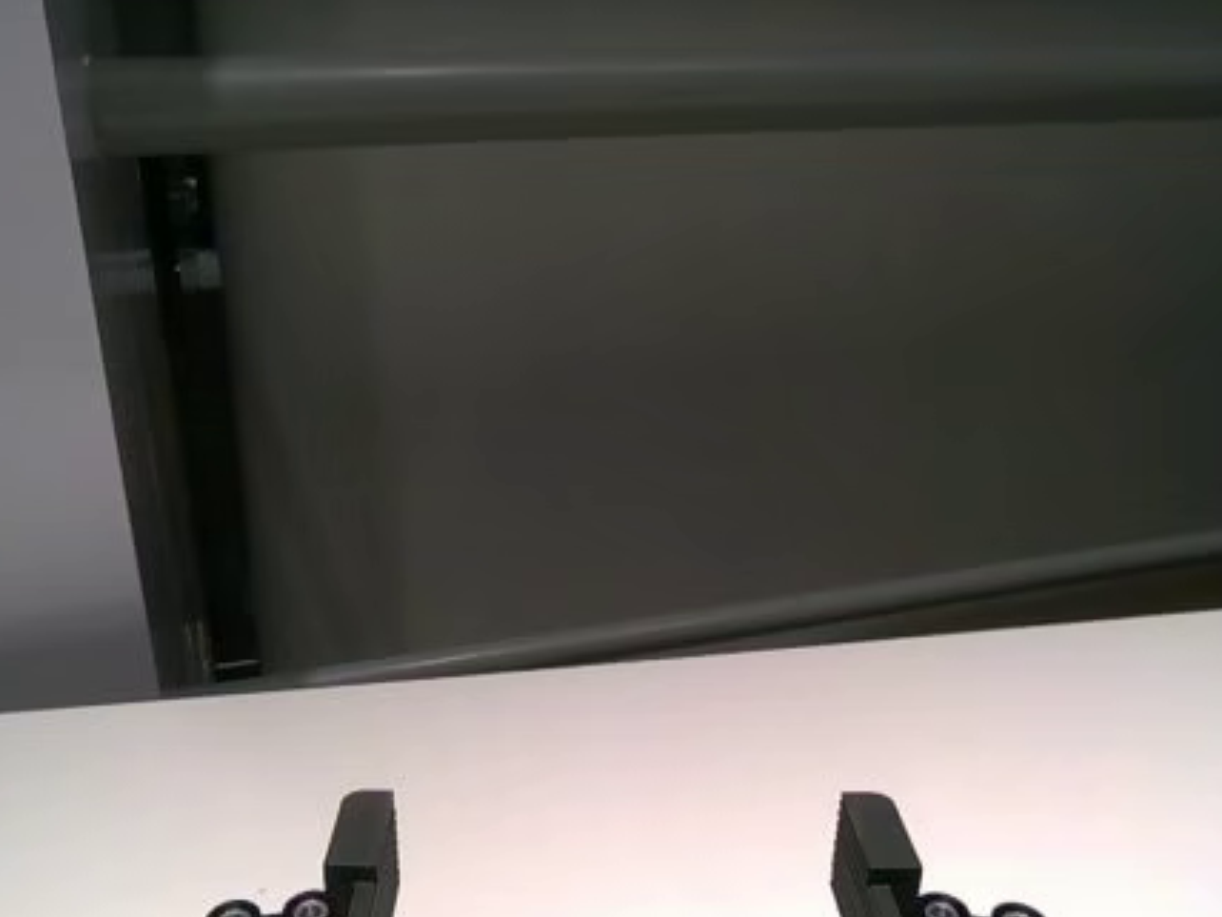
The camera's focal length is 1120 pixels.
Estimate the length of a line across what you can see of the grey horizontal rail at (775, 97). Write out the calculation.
Real size ≈ 4.1 cm
Edges: (774, 54), (776, 128)
Size in the image = √((776 - 774)² + (128 - 54)²) = 74 px
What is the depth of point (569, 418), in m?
0.878
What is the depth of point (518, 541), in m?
0.904
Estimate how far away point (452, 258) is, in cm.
81.5
